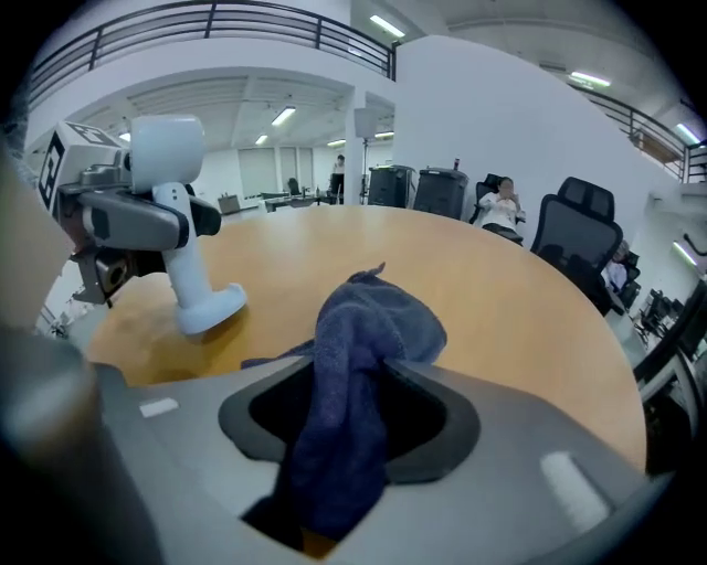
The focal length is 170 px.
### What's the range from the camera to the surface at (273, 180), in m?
roughly 5.098 meters

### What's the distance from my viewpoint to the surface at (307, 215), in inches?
roughly 20.6 inches

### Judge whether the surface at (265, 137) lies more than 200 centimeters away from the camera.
yep

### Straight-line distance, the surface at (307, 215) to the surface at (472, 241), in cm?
roughly 49.9 centimeters

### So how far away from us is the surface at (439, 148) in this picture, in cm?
roughly 191.7 centimeters

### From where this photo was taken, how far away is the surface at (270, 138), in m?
roughly 3.834 meters

